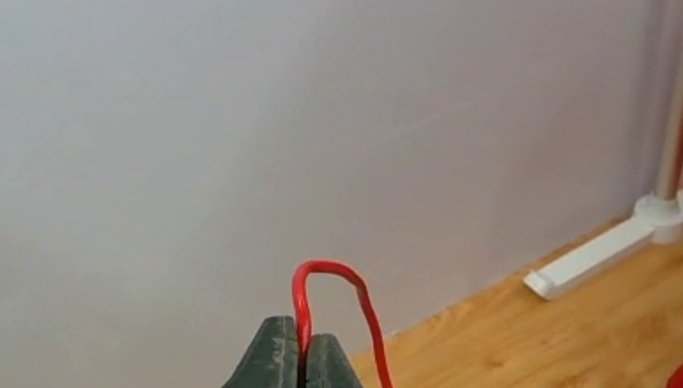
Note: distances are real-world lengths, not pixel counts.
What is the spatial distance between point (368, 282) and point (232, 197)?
0.615 feet

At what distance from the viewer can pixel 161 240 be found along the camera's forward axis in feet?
1.906

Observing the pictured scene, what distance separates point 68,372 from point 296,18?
0.329 meters

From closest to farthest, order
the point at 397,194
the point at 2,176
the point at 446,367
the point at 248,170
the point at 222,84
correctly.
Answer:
the point at 2,176
the point at 222,84
the point at 248,170
the point at 397,194
the point at 446,367

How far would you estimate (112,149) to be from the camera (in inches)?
20.64

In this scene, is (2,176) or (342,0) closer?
(2,176)

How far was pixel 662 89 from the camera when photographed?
80.9 centimetres

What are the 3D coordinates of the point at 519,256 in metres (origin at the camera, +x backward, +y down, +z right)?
(-0.825, 0.067, 0.189)

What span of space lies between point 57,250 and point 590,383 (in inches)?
19.14

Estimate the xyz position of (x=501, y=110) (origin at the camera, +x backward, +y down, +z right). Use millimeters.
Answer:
(-702, -74, 143)

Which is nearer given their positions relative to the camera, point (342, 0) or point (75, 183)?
point (75, 183)

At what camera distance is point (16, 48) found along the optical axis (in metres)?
0.460

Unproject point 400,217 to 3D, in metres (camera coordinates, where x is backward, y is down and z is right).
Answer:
(-0.700, 0.022, 0.053)

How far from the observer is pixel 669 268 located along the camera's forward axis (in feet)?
2.674

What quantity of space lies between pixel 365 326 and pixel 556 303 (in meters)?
0.203

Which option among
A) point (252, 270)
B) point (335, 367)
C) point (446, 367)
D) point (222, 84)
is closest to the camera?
point (335, 367)

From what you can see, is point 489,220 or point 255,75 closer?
point 255,75

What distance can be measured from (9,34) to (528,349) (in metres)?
0.540

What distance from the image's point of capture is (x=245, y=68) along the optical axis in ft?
1.798

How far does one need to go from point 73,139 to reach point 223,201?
0.427 ft

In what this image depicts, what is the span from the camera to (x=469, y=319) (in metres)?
0.787

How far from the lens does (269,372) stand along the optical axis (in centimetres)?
11.4

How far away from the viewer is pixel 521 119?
720mm
